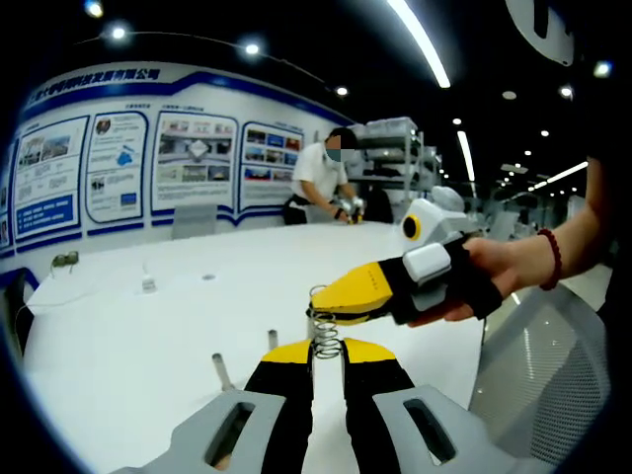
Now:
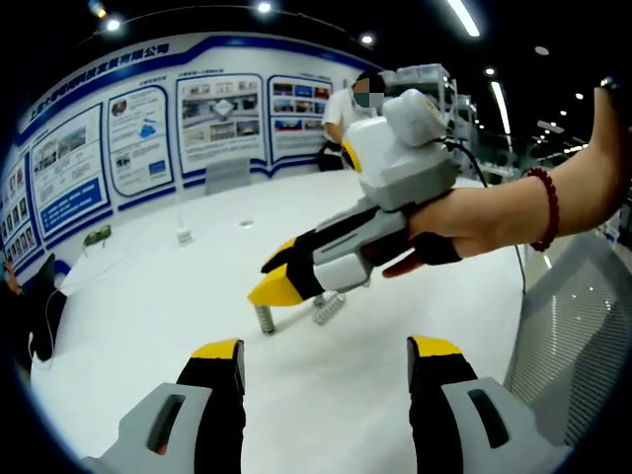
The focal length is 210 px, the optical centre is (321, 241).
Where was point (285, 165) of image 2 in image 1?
[251, 214]
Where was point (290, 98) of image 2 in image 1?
[262, 146]
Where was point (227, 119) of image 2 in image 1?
[200, 162]
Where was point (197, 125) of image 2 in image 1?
[172, 163]
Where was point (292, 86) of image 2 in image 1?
[265, 134]
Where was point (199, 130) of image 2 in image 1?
[173, 168]
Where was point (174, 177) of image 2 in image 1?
[143, 212]
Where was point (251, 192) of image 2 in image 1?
[216, 242]
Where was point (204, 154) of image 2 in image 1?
[174, 194]
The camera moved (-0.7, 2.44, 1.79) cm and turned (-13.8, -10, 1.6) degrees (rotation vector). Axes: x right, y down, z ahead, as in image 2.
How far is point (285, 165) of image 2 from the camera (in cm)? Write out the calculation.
In image 1: (251, 214)
Lens distortion: small
With the camera's turn undone = (251, 214) rotated by (13.8, 10, -1.6) degrees = (286, 164)
Shift in x = 286 - 285 = 1 px, too small to triangulate
Estimated depth: about 239.0 cm
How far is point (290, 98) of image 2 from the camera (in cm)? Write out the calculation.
In image 1: (262, 146)
Lens distortion: too large to triangulate
Estimated depth: about 205.2 cm
